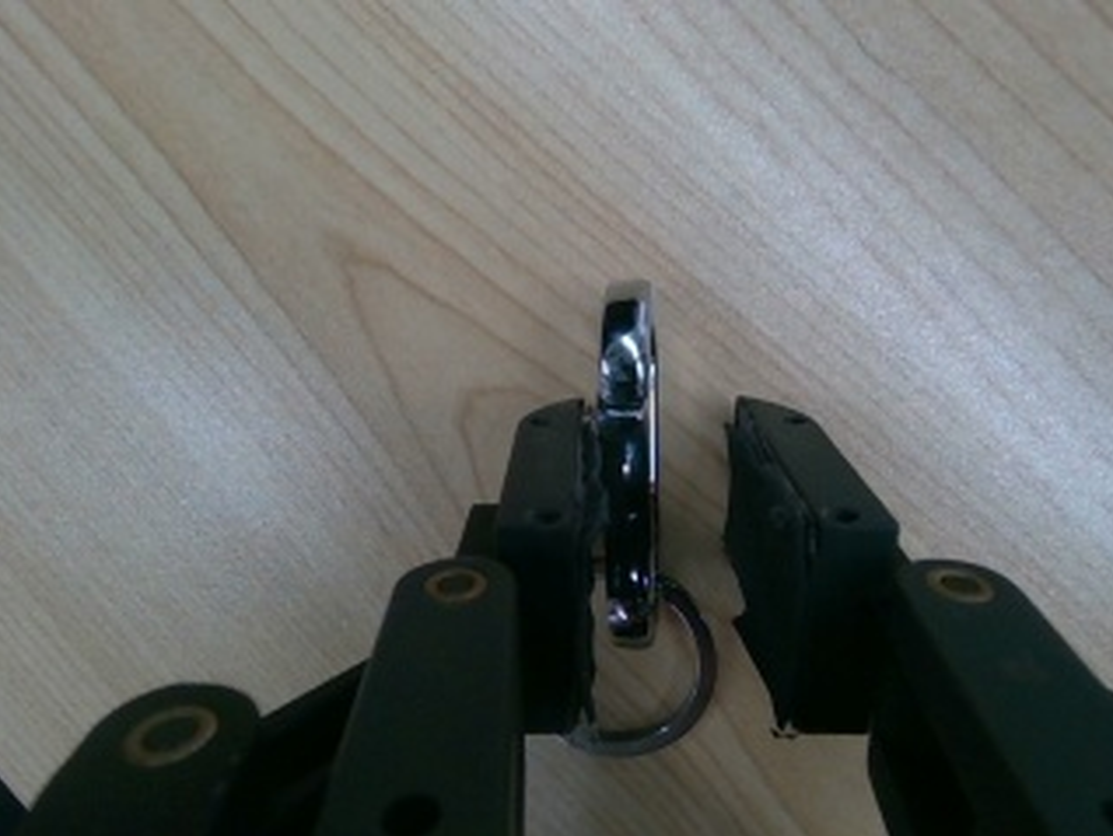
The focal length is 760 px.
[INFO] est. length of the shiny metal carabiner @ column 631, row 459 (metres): 0.040
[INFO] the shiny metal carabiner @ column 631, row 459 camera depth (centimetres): 8.2
